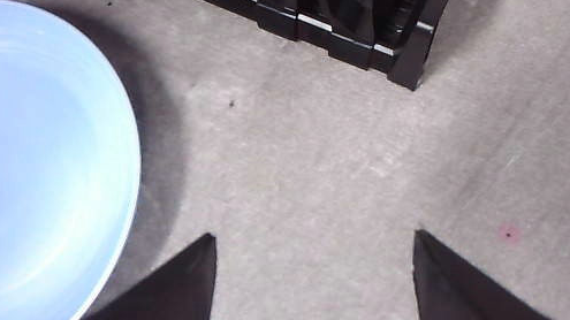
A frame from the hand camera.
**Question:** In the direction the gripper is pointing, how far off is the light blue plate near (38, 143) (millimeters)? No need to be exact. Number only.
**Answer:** 161

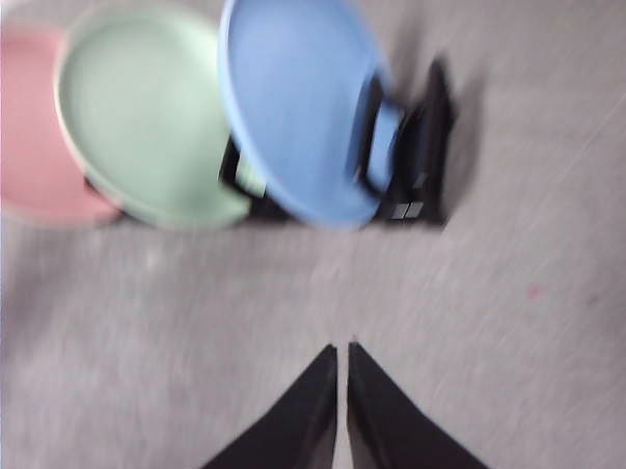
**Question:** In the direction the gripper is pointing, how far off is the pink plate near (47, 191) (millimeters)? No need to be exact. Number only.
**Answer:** 344

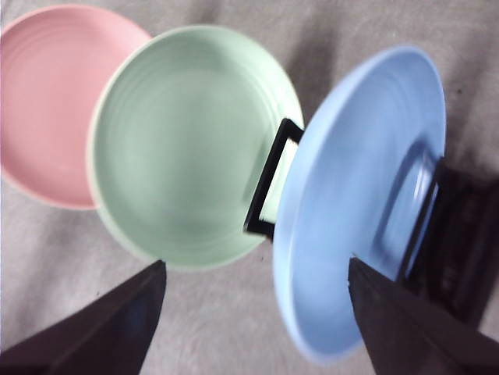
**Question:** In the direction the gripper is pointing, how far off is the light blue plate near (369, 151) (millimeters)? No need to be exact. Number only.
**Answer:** 117

